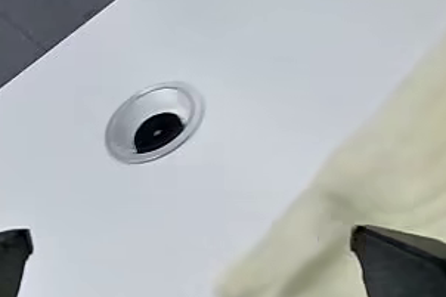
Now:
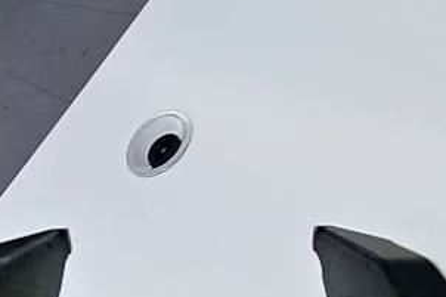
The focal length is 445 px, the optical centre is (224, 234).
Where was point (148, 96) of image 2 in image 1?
[150, 63]
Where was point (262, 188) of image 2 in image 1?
[278, 216]
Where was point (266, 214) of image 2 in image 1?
[278, 254]
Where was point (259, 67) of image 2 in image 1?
[300, 60]
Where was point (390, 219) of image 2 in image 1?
hidden
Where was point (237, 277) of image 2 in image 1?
out of view
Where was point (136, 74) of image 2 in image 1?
[141, 33]
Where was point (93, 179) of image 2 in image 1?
[56, 148]
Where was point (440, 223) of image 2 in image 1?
out of view
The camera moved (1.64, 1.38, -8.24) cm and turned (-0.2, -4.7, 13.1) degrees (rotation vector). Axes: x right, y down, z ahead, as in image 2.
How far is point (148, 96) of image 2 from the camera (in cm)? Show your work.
Same point in image 1: (150, 63)
Lens distortion: small
Without the rotation = (150, 63) rotated by (0.2, 4.7, -13.1) degrees = (150, 80)
Shift in y = 80 - 96 = -16 px
Pixels from centre = 80 - 234 = -154 px
Depth = (focal length * move down - pixels from centre * move ahead) / shift = (445 * 1.38 - (-154) * (-8.24)) / (-16) = (614.1 - 1268.96) / (-16) = -654.86 / (-16) = 40.9 cm
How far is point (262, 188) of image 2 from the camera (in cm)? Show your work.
Same point in image 1: (278, 216)
Lens distortion: small
Without the rotation = (278, 216) rotated by (0.2, 4.7, -13.1) degrees = (309, 198)
Shift in x = 309 - 262 = 47 px
Pixels from centre = 309 - 224 = 85 px
Depth = (focal length * move right - pixels from centre * move ahead) / shift = (445 * 1.64 - 85 * (-8.24)) / 47 = (729.8 - (-700.4)) / 47 = 1430.2 / 47 = 30.4 cm
